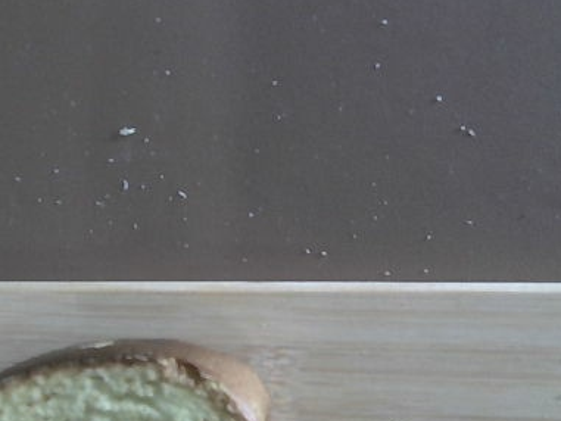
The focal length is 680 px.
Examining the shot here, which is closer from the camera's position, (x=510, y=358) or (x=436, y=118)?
(x=510, y=358)

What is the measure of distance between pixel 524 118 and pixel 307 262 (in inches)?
3.03

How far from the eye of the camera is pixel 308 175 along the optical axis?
0.210m

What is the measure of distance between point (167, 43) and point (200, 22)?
0.012 m

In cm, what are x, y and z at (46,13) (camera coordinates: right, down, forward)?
(-7.5, -6.3, 22.3)

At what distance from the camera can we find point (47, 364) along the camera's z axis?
0.600ft

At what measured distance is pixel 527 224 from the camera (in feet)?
0.660

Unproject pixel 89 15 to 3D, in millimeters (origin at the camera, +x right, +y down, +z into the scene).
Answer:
(-61, -62, 221)

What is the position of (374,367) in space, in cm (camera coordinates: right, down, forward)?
(2.6, 4.4, 18.9)

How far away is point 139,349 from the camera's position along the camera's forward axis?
182mm

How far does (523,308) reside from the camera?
185mm

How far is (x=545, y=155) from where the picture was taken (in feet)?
0.660

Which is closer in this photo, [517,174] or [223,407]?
[223,407]

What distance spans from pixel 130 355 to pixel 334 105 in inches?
3.76

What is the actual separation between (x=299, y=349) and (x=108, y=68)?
108 mm

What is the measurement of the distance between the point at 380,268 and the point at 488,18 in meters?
0.080

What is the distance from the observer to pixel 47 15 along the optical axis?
22.3 centimetres

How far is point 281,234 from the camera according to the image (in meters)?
0.211

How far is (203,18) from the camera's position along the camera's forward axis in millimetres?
216

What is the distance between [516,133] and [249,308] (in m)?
0.093
